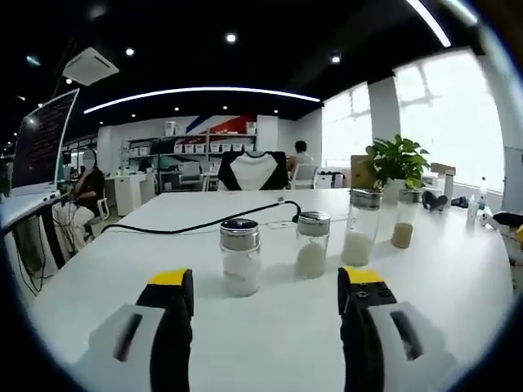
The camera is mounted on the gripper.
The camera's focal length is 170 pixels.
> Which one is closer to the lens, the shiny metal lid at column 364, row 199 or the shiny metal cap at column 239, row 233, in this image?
shiny metal cap
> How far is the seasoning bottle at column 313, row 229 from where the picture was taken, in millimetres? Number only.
209
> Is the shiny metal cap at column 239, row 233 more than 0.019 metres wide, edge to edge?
yep
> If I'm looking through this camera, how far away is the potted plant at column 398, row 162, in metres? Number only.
0.670
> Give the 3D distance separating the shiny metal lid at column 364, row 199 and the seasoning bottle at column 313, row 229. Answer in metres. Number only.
0.093
